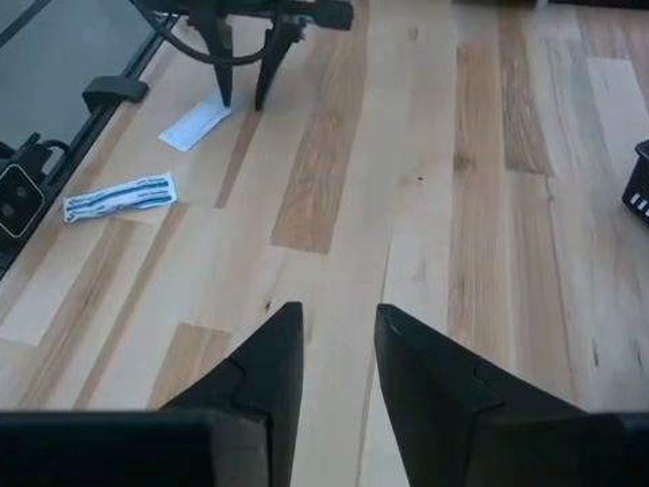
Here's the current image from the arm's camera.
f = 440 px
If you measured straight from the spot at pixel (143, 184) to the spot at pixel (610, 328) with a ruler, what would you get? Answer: 34.9 cm.
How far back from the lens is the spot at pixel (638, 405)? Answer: 26.6 cm.
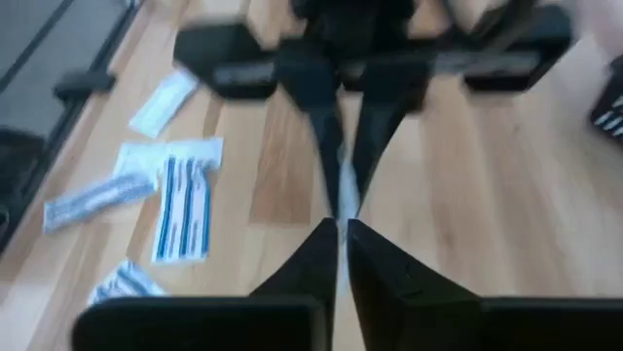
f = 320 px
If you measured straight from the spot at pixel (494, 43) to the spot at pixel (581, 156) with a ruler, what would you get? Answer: 15.7 cm.
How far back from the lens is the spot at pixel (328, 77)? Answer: 14.6 cm.
